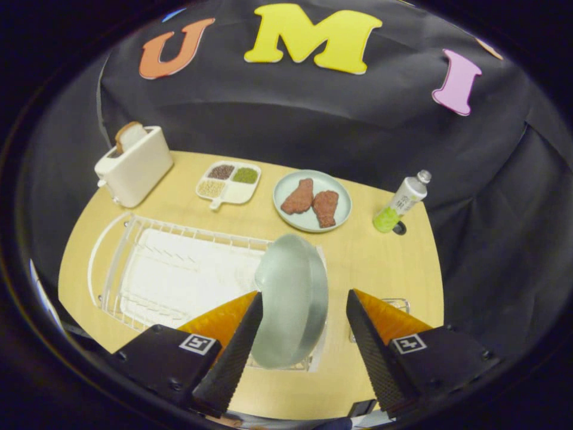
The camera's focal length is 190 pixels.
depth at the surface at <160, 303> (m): 0.277
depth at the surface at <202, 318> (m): 0.093
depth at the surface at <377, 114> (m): 0.437
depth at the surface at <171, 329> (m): 0.067
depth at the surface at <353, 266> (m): 0.386
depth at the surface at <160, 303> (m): 0.278
